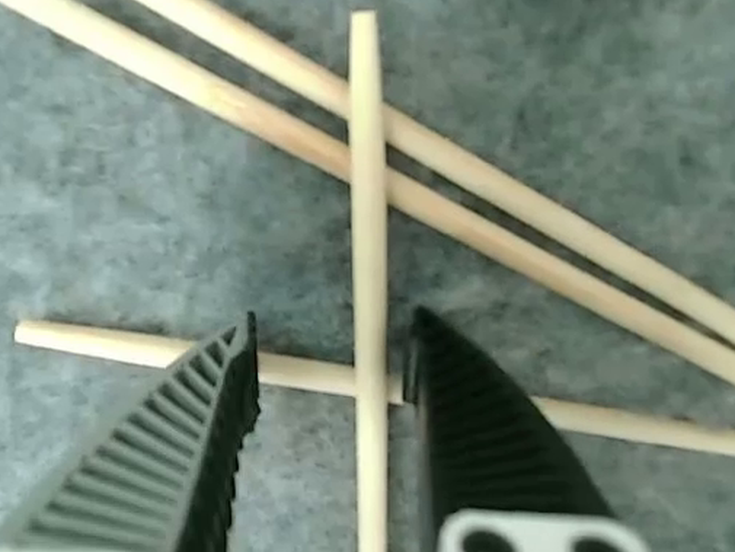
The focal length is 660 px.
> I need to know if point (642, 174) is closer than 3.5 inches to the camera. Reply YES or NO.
NO
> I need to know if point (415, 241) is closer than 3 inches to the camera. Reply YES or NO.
NO
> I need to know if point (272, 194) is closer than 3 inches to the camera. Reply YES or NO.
NO
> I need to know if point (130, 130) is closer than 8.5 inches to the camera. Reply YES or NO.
YES
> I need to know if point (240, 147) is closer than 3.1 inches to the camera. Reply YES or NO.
NO
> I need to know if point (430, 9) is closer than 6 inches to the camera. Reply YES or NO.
YES
